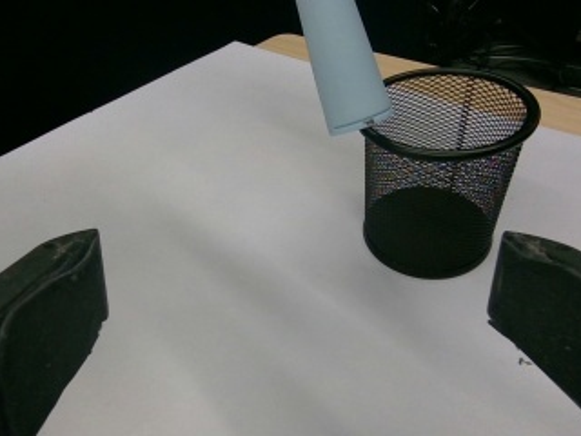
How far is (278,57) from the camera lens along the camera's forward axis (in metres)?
0.530

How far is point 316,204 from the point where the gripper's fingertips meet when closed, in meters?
0.204

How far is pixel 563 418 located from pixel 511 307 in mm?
152

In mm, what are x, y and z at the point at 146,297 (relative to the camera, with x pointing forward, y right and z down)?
(269, -101, 55)

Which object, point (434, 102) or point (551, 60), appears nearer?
point (434, 102)

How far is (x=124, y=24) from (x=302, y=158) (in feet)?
1.763

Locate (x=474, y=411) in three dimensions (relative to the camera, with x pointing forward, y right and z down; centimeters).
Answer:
(19.6, 8.8, 9.3)

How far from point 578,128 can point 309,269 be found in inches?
11.41

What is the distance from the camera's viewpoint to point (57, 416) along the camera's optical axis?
0.214 meters

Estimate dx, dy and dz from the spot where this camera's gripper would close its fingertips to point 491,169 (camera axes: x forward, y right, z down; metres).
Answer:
(0.084, 0.096, -0.030)

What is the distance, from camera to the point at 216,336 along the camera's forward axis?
241 mm

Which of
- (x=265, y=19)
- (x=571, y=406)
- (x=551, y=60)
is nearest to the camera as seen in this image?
(x=571, y=406)

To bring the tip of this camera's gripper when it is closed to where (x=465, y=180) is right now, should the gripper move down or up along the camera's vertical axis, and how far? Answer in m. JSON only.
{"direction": "up", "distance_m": 0.025}

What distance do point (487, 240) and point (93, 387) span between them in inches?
9.93

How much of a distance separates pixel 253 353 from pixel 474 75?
0.204 meters

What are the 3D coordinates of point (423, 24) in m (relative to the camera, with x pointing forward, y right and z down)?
(1.516, 0.498, -0.727)

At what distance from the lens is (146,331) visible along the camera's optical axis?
0.249 metres

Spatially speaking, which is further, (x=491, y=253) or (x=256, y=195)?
(x=256, y=195)

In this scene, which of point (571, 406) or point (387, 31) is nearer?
point (571, 406)

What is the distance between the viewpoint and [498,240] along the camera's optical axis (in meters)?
0.268

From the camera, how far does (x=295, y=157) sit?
0.364m

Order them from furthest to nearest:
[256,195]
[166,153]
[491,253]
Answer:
[166,153], [256,195], [491,253]

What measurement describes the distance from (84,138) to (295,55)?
1.025ft

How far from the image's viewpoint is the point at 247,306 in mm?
254

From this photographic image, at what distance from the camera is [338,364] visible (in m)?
0.221

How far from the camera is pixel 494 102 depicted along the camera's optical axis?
9.01 inches

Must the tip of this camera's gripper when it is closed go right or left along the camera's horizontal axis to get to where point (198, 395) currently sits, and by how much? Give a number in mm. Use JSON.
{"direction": "left", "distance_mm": 51}
